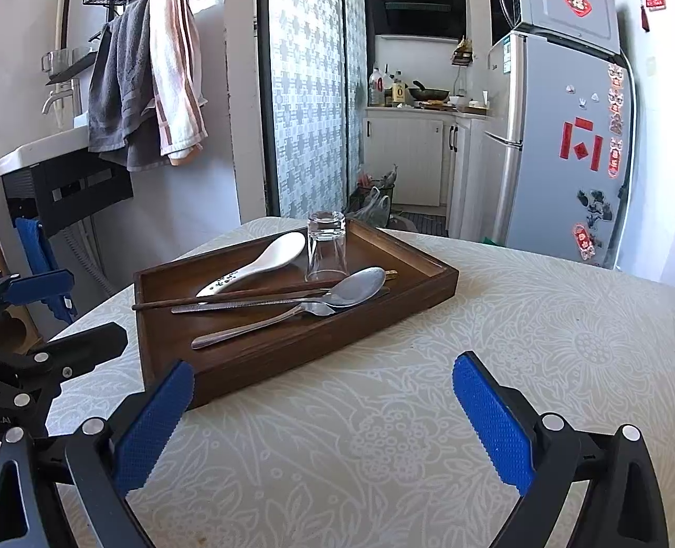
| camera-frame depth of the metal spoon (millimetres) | 260 |
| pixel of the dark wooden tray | (428, 295) |
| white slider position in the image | not in frame |
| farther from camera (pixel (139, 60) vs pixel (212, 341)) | pixel (139, 60) |
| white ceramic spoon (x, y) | (254, 266) |
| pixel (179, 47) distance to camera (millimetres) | 457 |
